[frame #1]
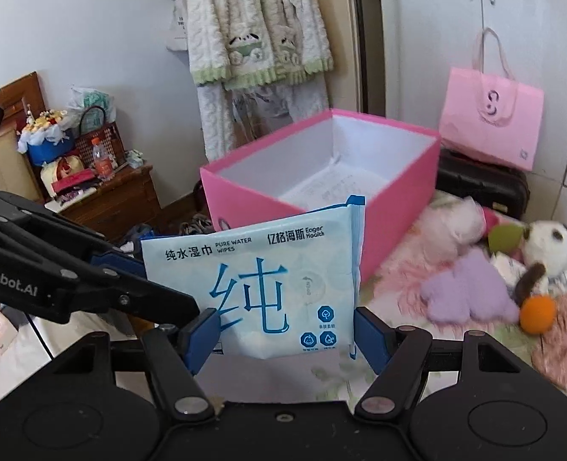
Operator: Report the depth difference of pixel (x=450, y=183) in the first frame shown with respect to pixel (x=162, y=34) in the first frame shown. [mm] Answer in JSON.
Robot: {"result_mm": -406}
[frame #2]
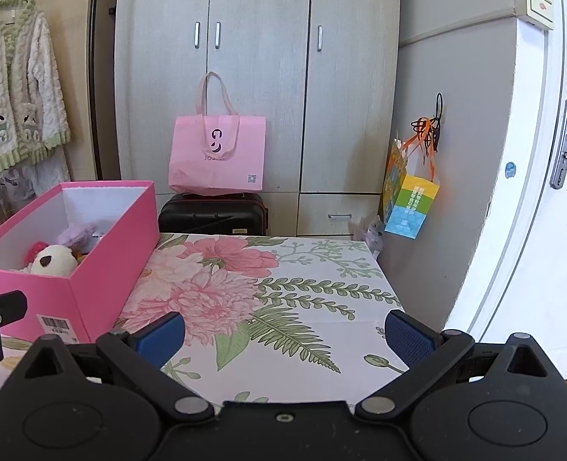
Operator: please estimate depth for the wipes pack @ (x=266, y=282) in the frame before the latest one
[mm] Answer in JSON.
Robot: {"result_mm": 142}
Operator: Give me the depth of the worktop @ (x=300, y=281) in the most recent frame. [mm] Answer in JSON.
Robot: {"result_mm": 461}
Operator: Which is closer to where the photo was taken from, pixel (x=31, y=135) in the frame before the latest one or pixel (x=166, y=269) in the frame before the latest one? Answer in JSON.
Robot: {"result": "pixel (x=166, y=269) in the frame before the latest one"}
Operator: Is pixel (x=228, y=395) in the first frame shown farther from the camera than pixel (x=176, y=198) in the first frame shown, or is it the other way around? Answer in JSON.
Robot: {"result": "pixel (x=176, y=198) in the first frame shown"}
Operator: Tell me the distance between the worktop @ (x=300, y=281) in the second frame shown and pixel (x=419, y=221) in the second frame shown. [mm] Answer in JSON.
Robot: {"result_mm": 543}
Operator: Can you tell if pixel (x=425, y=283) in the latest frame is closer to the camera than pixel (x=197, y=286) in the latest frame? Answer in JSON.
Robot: {"result": false}
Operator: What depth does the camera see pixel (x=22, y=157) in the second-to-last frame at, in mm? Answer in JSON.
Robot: {"result_mm": 903}
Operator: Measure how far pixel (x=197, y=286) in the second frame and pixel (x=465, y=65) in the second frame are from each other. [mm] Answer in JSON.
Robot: {"result_mm": 813}
